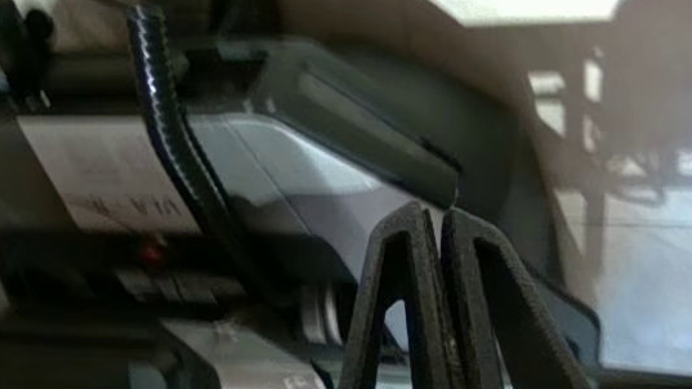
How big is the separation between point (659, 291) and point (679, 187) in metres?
0.125

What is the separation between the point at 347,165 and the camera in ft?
1.561

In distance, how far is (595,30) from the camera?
647mm

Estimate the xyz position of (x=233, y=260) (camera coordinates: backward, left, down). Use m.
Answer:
(-0.542, 0.072, 0.043)

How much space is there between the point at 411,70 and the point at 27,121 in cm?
29.5

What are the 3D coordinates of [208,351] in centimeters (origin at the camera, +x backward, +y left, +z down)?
(-39.5, 6.6, 7.5)

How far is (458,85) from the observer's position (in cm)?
67.8

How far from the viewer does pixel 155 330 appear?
42.6 cm

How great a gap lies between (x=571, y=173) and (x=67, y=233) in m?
0.416

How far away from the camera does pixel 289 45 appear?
1.682 ft

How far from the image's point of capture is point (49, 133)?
501 millimetres

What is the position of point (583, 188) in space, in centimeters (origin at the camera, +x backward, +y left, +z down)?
(-73.0, -20.8, -0.5)

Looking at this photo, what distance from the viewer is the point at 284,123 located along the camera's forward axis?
1.524 ft

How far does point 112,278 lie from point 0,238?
3.21 inches

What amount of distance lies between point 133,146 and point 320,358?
0.620ft

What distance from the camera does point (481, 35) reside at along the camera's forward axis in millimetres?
678

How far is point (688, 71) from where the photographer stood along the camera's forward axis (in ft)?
2.131

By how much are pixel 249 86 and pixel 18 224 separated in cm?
20.8
